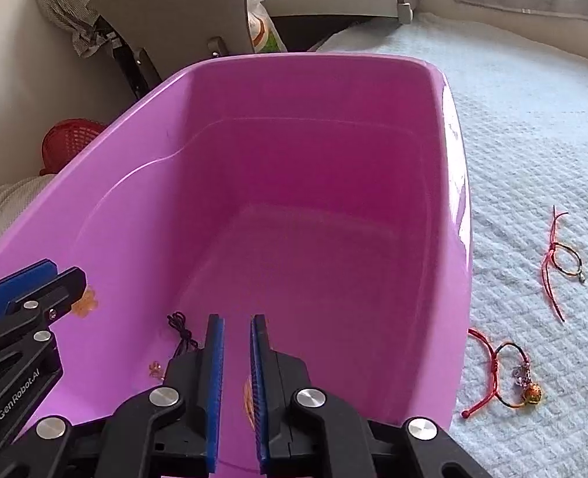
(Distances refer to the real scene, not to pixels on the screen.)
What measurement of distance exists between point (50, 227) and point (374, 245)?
0.304m

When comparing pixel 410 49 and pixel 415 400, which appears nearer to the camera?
pixel 415 400

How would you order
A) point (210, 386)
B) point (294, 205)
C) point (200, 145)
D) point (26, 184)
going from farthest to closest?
point (26, 184) → point (294, 205) → point (200, 145) → point (210, 386)

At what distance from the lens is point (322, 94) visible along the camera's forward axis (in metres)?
0.314

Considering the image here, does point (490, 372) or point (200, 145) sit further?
point (200, 145)

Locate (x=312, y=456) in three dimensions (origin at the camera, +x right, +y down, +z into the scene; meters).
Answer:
(0.006, 0.046, 0.066)

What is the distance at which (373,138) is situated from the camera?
0.326 m

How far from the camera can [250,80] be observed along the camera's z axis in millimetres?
323

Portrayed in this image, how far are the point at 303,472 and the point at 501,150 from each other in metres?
0.543

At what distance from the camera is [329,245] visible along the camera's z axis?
1.251ft

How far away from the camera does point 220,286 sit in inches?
14.19

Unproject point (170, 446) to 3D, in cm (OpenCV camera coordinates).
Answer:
(-2.4, 4.4, 6.3)

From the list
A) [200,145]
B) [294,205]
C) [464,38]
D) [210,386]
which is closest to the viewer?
[210,386]

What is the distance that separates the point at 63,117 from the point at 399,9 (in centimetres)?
110.6

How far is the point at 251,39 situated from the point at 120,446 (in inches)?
31.88

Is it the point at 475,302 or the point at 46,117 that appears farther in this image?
the point at 46,117

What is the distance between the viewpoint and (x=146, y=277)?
30.2 cm

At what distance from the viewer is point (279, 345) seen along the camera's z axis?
31.0 cm

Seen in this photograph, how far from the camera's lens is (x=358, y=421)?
7.1cm

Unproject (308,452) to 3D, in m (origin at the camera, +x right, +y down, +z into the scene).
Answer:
(0.005, 0.045, 0.066)

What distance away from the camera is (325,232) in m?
0.395

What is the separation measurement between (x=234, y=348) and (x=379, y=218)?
0.664ft

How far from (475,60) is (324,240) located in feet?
2.227
